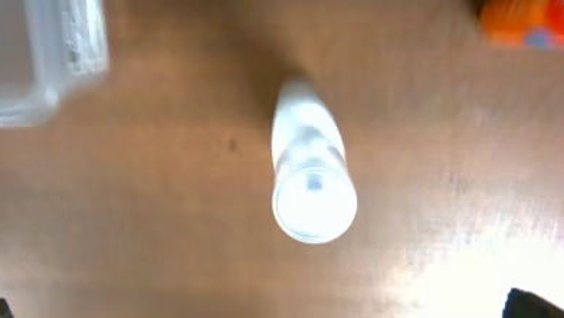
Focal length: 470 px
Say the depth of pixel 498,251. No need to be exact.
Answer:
32 centimetres
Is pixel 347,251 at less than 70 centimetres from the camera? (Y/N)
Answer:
Y
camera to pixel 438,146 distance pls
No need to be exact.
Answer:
30 centimetres
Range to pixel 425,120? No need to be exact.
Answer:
30 centimetres
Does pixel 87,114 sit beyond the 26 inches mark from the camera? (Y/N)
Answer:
N
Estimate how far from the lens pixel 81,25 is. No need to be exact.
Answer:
23 centimetres
